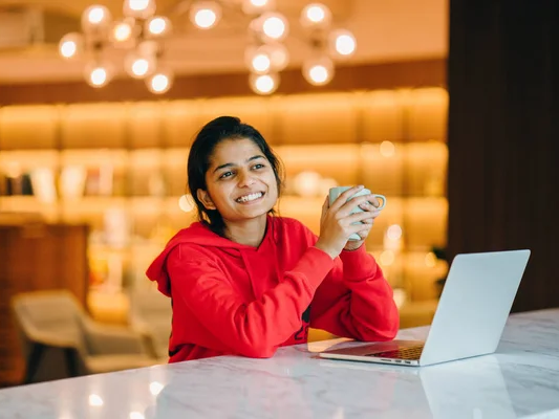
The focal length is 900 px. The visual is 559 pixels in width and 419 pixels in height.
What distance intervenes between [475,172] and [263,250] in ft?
6.75

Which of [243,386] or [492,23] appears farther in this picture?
[492,23]

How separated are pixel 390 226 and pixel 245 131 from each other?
5371mm

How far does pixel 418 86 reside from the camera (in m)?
7.01

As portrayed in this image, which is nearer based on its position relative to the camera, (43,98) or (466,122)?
(466,122)

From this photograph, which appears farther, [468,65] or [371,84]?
[371,84]

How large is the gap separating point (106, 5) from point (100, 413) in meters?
6.44

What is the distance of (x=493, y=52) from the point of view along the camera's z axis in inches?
148

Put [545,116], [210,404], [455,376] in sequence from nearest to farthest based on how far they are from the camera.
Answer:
1. [210,404]
2. [455,376]
3. [545,116]

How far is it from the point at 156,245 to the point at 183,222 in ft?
1.12

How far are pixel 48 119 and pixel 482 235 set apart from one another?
18.7 ft

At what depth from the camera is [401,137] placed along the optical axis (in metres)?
7.18

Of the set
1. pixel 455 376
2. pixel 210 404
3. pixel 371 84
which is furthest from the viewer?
pixel 371 84

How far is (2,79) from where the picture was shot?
852 cm

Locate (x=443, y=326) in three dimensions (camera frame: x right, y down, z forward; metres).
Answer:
(0.29, 0.20, 1.57)

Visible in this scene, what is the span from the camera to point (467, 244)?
3.94 meters

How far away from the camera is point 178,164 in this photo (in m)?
8.11

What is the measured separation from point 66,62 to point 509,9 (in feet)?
18.0

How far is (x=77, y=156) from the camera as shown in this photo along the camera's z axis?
27.8 ft

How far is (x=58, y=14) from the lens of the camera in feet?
23.8

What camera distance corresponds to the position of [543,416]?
48.4 inches

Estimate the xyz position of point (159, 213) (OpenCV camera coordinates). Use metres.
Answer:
(-1.09, 0.03, 8.14)

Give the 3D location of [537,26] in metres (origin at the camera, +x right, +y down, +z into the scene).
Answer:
(1.01, -0.72, 3.54)
